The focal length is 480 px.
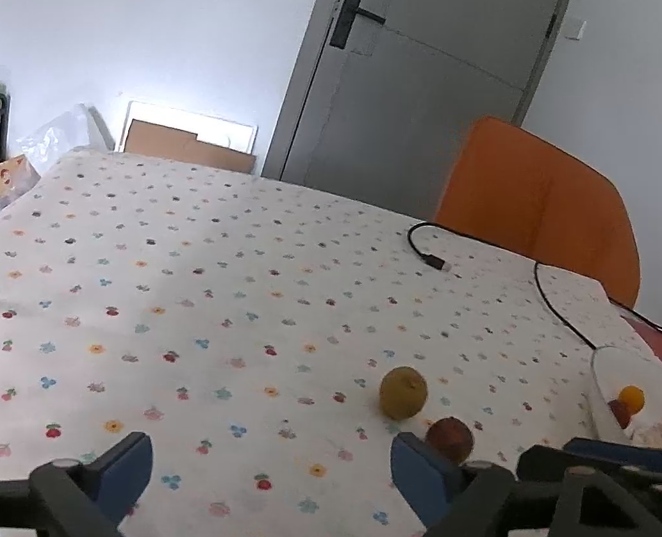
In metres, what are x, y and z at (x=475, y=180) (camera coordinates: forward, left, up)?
(0.723, -0.228, 0.141)

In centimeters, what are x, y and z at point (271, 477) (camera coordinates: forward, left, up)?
(18.4, 2.4, -8.7)

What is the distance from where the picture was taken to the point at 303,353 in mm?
268

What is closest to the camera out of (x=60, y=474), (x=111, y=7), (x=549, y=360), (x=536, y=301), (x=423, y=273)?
(x=60, y=474)

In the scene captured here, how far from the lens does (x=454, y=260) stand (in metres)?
0.487

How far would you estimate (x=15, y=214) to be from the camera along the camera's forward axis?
28.6 cm

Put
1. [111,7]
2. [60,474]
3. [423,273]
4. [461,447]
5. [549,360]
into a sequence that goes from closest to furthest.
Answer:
[60,474] < [461,447] < [549,360] < [423,273] < [111,7]

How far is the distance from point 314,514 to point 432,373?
14.4 cm

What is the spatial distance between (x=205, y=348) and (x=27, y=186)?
1520mm

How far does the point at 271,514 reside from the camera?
168 millimetres

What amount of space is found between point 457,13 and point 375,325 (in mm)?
1602

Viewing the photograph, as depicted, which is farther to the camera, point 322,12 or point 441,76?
point 441,76

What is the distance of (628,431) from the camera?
31.3cm

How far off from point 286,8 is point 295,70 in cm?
22.9

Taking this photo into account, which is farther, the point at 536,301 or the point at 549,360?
the point at 536,301

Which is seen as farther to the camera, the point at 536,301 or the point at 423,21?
the point at 423,21

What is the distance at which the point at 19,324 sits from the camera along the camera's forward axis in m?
0.203

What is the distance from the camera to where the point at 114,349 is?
216 mm

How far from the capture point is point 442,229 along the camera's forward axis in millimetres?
556

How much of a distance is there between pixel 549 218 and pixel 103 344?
0.809m

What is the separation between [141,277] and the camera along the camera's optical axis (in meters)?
0.276

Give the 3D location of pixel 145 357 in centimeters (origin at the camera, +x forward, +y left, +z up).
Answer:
(21.8, 9.1, -4.2)

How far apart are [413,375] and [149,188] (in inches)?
11.12
